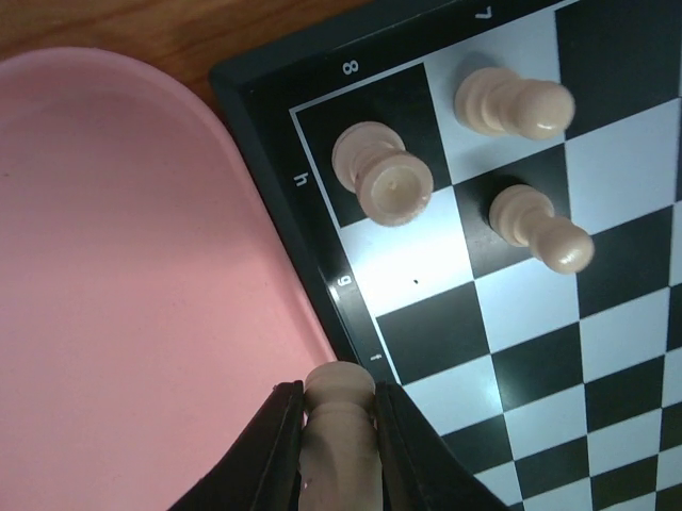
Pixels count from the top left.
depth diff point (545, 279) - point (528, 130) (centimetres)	4.9
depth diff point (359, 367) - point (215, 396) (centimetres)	-5.2
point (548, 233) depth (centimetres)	9.2
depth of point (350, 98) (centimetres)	9.6
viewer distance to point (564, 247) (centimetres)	9.0
